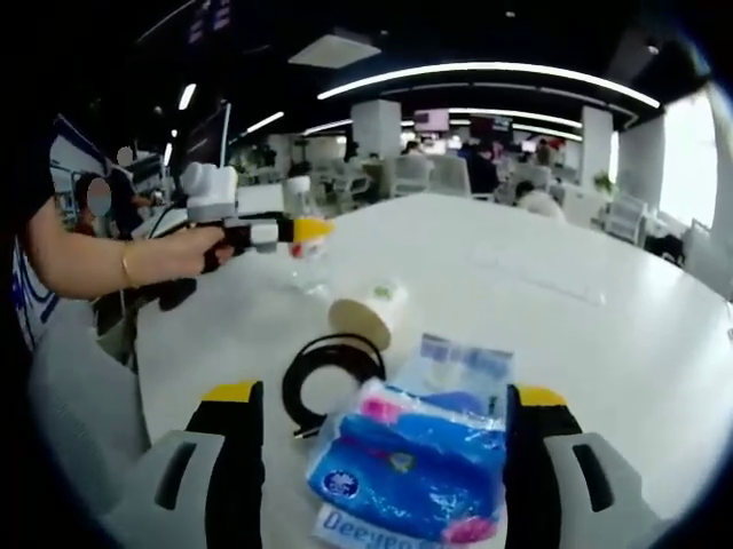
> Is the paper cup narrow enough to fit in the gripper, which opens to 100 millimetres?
yes
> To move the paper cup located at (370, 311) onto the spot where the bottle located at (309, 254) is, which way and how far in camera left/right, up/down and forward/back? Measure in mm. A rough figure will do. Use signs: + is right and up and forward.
[-90, +66, +100]
